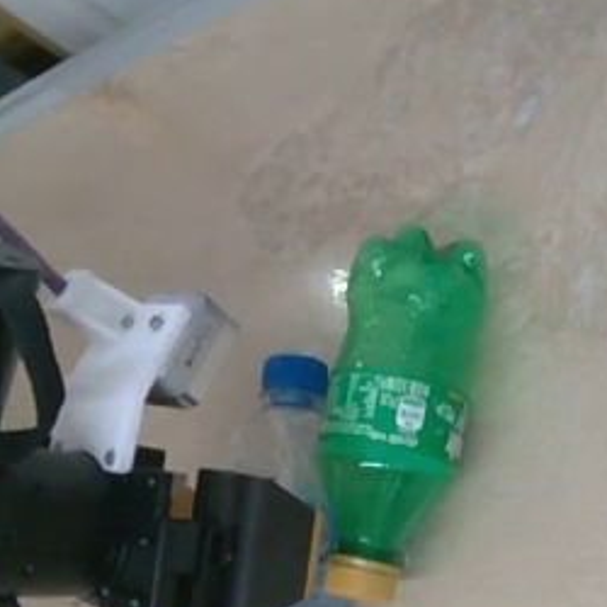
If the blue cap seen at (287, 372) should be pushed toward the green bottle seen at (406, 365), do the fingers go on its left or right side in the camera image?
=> Left.
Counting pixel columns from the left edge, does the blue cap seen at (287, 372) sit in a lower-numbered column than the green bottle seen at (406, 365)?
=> Yes.
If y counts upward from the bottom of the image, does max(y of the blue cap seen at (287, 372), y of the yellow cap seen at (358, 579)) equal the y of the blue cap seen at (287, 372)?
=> Yes.
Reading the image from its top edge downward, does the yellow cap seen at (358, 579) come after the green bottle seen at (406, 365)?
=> Yes.
